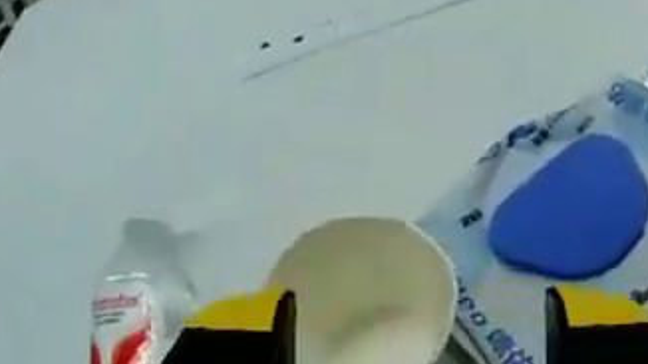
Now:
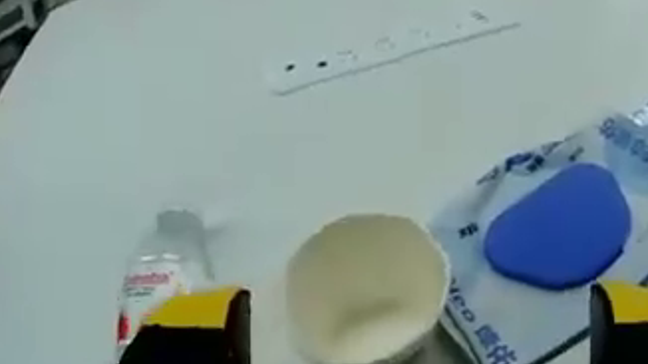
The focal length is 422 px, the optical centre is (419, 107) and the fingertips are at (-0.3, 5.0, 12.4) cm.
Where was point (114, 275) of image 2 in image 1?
[85, 297]
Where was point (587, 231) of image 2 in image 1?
[603, 212]
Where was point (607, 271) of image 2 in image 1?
[627, 257]
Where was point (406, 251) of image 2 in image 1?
[401, 258]
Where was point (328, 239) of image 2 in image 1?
[312, 248]
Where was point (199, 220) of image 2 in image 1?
[169, 228]
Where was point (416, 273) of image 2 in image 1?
[416, 282]
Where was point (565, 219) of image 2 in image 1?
[578, 200]
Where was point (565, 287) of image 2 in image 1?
[584, 277]
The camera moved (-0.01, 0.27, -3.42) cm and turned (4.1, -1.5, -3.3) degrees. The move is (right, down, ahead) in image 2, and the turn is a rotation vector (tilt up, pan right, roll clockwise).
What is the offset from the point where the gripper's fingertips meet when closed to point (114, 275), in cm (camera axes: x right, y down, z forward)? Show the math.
Match in image 1: (85, 297)
Lens distortion: too large to triangulate
Depth ≈ 22.7 cm
Right of the camera ≈ -22.1 cm
Down from the camera ≈ 12.2 cm
From the fingertips = (right, down, depth) - fingertips = (-22.1, 12.2, 22.7) - (-0.3, 5.0, 12.4) = (-21.8, 7.2, 10.3) cm
Between the fingers? no
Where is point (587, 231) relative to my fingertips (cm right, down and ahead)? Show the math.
Match in image 1: (603, 212)
Lens distortion: significant, but it mostly cancels in the depth
With the camera's turn undone = (603, 212) rotated by (-4.1, 1.5, 3.3) degrees = (613, 257)
Shift in x = 613 - 587 = 26 px
Pixels from centre = 613 - 419 = 194 px
Depth = (focal length * move right - pixels from centre * move ahead) / shift = (422 * (-0.01) - 194 * (-3.42)) / 26 = (-4.22 - (-663.48)) / 26 = 659.26 / 26 = 25.4 cm
Right of the camera ≈ 11.0 cm
Down from the camera ≈ 8.2 cm
From the fingertips = (right, down, depth) - fingertips = (11.0, 8.2, 25.4) - (-0.3, 5.0, 12.4) = (11.3, 3.2, 13.0) cm
Between the fingers? no
